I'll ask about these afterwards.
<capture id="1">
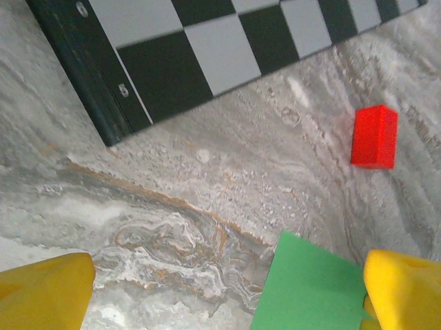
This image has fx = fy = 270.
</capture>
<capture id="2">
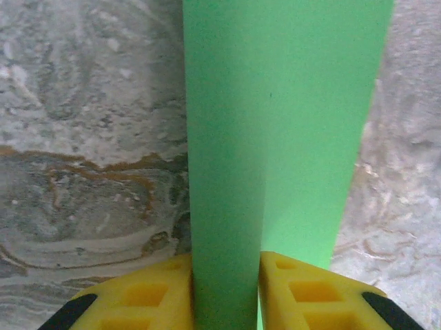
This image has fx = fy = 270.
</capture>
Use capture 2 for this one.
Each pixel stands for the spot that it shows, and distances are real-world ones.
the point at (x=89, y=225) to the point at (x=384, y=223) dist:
15.8cm
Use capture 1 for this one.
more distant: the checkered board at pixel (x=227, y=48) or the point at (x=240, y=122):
the point at (x=240, y=122)
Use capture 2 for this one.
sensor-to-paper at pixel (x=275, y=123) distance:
8.9cm
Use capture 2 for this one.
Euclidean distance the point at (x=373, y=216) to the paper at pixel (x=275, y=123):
9.9cm
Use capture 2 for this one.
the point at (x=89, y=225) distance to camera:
7.7cm
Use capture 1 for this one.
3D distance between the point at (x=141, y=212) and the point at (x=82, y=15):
11.1cm
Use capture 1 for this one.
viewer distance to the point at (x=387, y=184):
31.4cm
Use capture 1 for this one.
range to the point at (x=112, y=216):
16.4cm
